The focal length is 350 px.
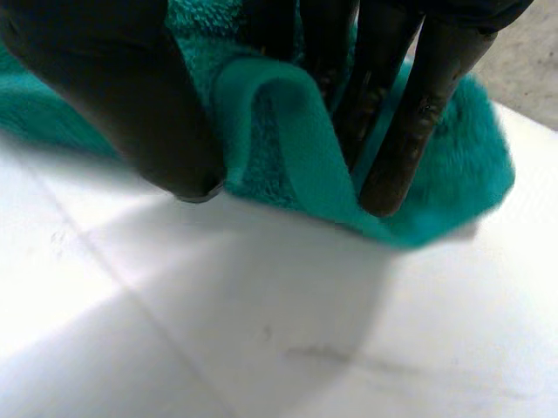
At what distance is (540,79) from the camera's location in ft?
1.458

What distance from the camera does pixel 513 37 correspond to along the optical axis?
0.448 m

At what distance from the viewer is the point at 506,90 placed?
0.471 m

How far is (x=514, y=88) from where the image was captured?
464 millimetres

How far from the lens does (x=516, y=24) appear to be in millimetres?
441

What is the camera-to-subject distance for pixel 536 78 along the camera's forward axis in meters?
0.447
